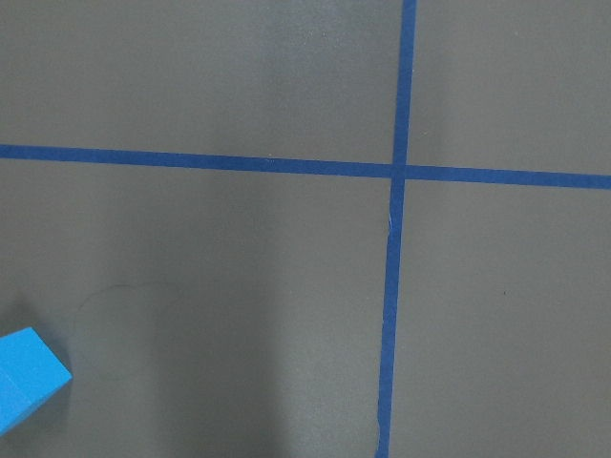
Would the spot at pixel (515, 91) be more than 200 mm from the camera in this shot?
yes

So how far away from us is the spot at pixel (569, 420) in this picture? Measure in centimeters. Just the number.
32.7

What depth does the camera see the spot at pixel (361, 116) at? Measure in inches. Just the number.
12.7

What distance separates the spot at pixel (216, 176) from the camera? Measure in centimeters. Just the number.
32.5

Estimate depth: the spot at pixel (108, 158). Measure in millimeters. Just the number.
324

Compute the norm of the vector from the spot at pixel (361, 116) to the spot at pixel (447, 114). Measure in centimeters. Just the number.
6.3

